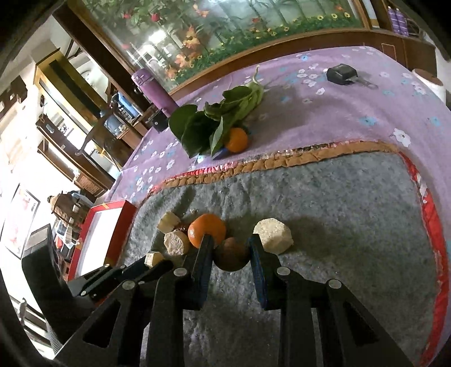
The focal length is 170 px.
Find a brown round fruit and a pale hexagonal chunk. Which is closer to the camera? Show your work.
Brown round fruit: at (231, 255), depth ≈ 10.3 cm
Pale hexagonal chunk: at (273, 236), depth ≈ 12.3 cm
Depths: 10.3 < 12.3
Answer: brown round fruit
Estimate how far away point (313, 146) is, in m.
0.158
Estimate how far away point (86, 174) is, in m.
2.927
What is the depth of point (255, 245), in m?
0.103
